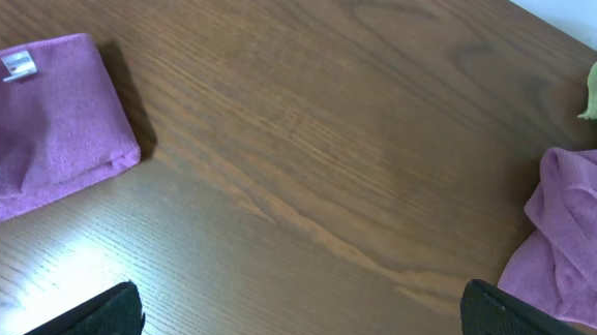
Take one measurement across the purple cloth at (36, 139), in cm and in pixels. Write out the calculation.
True size ≈ 13.2 cm
Edge pixels: (4, 50), (57, 198)
Size in pixels = √((57 - 4)² + (198 - 50)²) = 157 px
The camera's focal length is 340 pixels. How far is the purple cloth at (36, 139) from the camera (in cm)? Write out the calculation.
Distance = focal length · true size / size in pixels = 340 · 13.2 / 157 = 28.6 cm
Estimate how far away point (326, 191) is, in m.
0.344
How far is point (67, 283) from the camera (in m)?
0.316
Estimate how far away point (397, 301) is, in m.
0.341
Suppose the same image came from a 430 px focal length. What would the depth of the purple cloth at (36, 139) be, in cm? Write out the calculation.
Distance = focal length · true size / size in pixels = 430 · 13.2 / 157 = 36.2 cm
